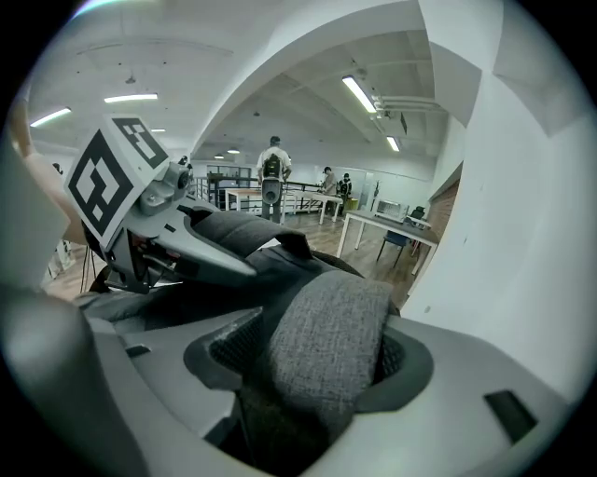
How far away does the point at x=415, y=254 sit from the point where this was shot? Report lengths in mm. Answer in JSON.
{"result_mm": 2796}

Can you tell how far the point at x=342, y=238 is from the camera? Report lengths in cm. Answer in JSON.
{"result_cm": 212.1}

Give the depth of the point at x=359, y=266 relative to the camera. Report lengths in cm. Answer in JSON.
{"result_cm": 218.4}

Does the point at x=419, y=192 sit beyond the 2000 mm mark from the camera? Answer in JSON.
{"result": true}

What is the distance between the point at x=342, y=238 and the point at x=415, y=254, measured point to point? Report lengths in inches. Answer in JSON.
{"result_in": 88.3}

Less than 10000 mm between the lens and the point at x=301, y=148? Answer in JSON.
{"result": true}

